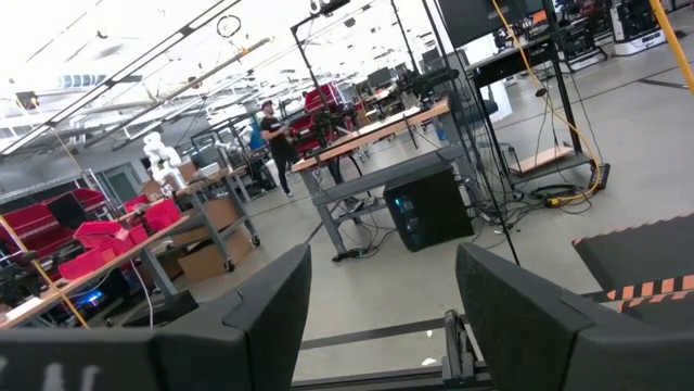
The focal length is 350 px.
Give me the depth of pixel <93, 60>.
3987mm.
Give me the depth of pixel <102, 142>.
4428mm.
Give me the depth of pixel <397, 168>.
2401mm.
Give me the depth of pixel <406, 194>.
2248mm.
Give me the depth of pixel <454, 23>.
2220mm.
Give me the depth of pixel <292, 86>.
4664mm.
